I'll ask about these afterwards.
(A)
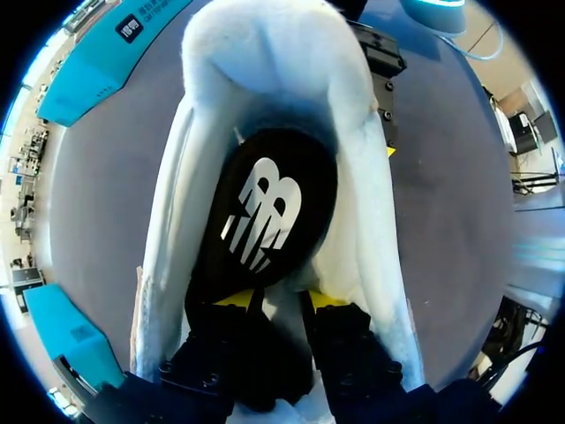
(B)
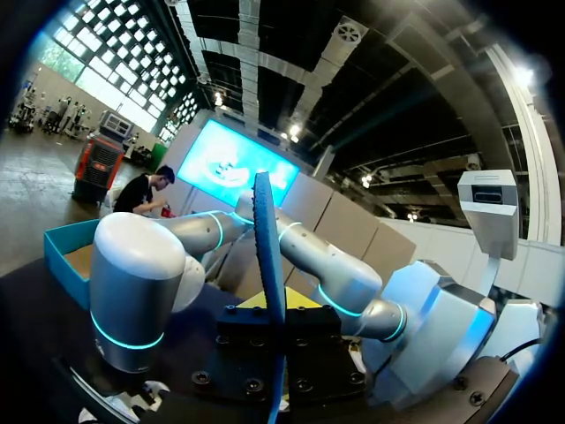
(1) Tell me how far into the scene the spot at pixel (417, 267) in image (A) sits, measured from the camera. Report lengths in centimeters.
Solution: About 12.5 cm.
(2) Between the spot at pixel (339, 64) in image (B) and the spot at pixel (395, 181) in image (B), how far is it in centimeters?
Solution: About 523.5 cm.
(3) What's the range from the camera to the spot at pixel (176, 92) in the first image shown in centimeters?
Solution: About 14.8 cm.
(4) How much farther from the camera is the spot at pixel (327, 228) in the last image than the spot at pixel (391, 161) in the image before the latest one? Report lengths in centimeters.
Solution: 208.4 cm.
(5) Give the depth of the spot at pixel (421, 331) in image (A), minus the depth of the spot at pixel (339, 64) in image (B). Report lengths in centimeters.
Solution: -294.9 cm.
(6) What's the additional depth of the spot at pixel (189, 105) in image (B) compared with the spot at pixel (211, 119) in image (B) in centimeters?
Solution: About 578.0 cm.
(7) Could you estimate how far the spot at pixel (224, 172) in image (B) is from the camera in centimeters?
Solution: About 165.5 cm.
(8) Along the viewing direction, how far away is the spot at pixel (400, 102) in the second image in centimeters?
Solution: About 326.8 cm.
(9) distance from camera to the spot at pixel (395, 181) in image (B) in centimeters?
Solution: About 652.1 cm.
